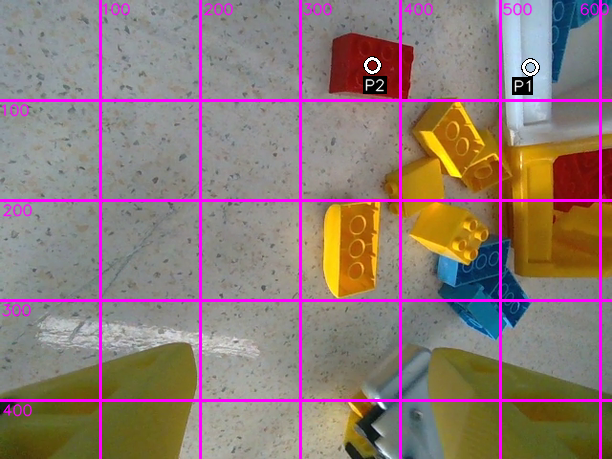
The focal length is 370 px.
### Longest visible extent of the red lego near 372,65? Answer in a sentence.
The maximum extent of the red lego near 372,65 is roughly 2.0 inches.

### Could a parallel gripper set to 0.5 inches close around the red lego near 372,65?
No

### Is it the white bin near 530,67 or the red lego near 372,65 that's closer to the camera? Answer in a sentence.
Measured from the camera, the closer of the white bin near 530,67 and the red lego near 372,65 is the red lego.

